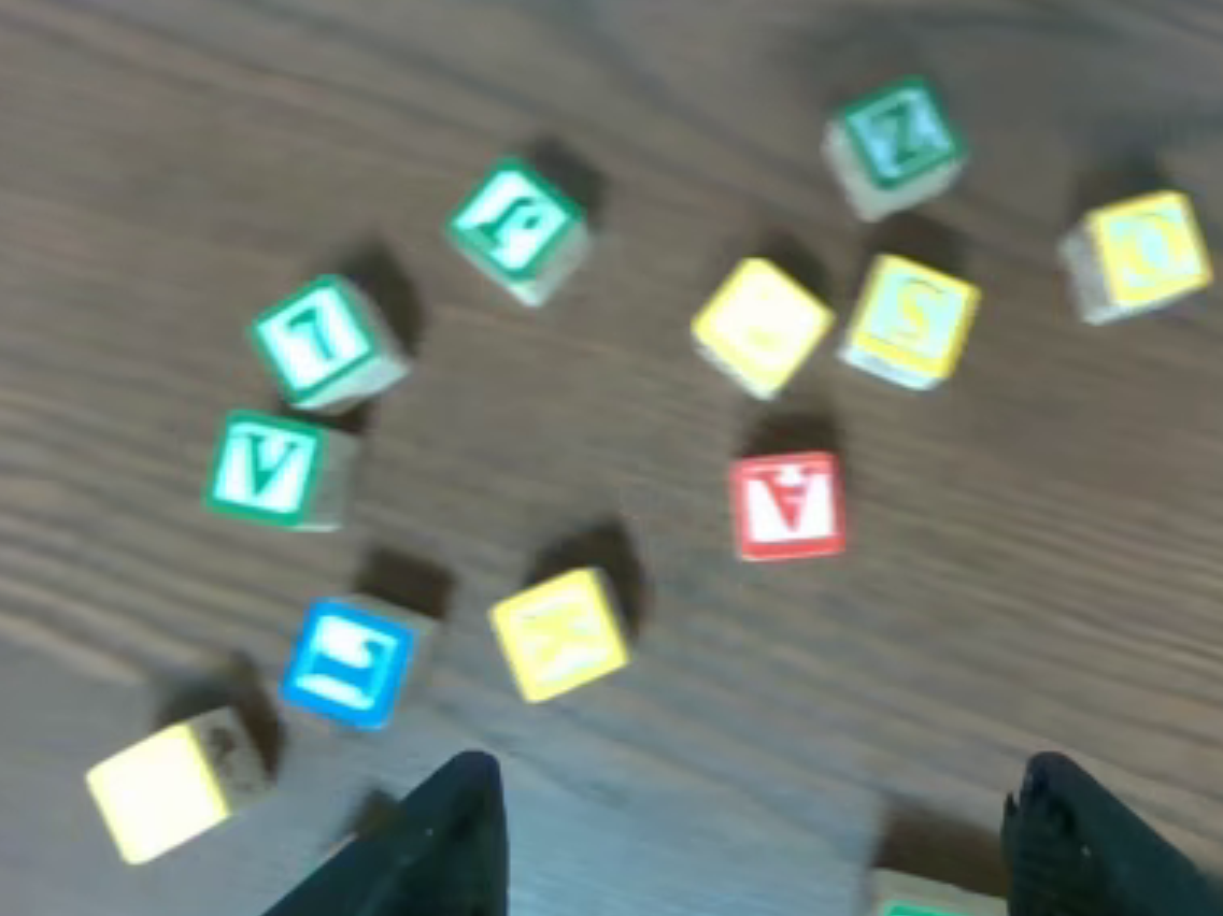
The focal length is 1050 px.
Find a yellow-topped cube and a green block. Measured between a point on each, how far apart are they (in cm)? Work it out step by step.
Yellow-topped cube: at (559, 620), depth ≈ 30.1 cm
Green block: at (517, 227), depth ≈ 31.3 cm
Gap in the image plane ≈ 11.6 cm
Depth gap = 31.3 − 30.1 = 1.2 cm
Distance = √(gap in the image plane² + depth gap²) = √(11.6² + 1.2²) = 11.7 cm
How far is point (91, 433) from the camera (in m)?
0.334
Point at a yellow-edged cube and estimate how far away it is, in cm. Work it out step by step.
Pixel: (911, 327)
Opposite edges: (893, 378), (929, 267)
Apparent size = √((929 − 893)² + (378 − 267)²) = 117 px
Real size ≈ 3.5 cm
Depth = focal length × real size ÷ apparent size = 1050 × 3.5 ÷ 117 = 31.4 cm
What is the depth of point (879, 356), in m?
0.314
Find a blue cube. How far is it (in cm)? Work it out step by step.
Pixel: (359, 656)
Opposite edges: (335, 717), (376, 605)
Apparent size = √((376 − 335)² + (717 − 605)²) = 119 px
Real size ≈ 3.4 cm
Depth = focal length × real size ÷ apparent size = 1050 × 3.4 ÷ 119 = 30.0 cm
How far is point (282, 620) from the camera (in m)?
0.330
